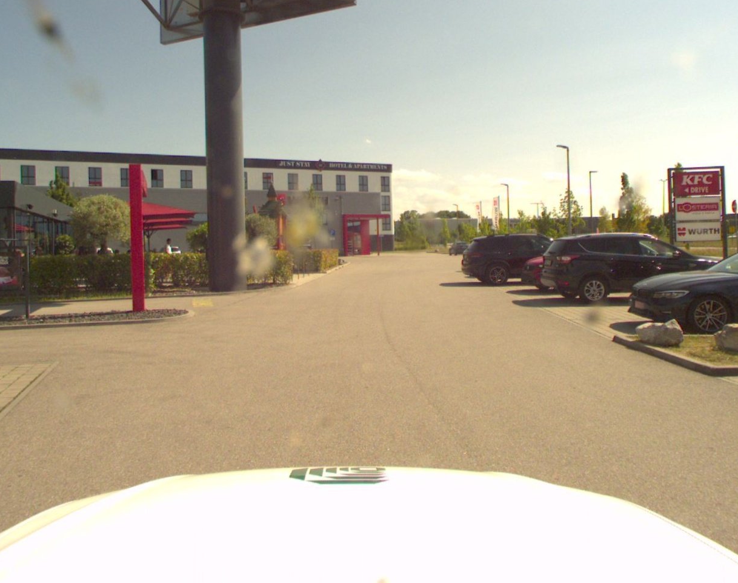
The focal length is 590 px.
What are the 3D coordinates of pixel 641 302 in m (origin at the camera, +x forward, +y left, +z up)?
(10.77, -4.76, -0.16)

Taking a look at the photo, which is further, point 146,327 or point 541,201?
point 541,201

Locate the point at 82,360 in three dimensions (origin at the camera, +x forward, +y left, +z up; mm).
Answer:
(7913, 3956, -923)

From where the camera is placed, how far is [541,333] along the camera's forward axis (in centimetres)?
1022

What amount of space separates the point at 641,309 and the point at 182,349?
804 centimetres

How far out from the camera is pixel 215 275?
1844 cm

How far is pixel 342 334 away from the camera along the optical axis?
33.4 feet

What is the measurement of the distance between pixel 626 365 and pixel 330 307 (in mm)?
7662

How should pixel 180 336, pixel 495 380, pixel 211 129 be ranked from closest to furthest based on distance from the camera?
1. pixel 495 380
2. pixel 180 336
3. pixel 211 129

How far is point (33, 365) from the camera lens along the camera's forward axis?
765 cm

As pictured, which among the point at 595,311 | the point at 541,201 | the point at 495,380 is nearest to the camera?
the point at 495,380

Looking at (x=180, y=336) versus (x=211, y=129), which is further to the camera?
(x=211, y=129)

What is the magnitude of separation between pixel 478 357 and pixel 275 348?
2910 millimetres

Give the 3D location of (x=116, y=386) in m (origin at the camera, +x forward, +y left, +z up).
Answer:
(6.50, 2.84, -1.05)

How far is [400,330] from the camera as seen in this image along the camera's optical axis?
10.6m

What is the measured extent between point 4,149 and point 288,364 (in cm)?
7991

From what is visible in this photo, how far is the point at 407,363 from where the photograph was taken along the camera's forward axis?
7646mm

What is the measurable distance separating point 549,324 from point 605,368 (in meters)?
3.95

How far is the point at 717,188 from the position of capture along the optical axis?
27.8m

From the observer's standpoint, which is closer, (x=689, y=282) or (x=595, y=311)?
(x=689, y=282)

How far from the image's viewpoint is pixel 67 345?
9.02 meters

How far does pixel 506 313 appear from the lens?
42.2 feet

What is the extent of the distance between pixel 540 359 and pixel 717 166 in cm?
2500
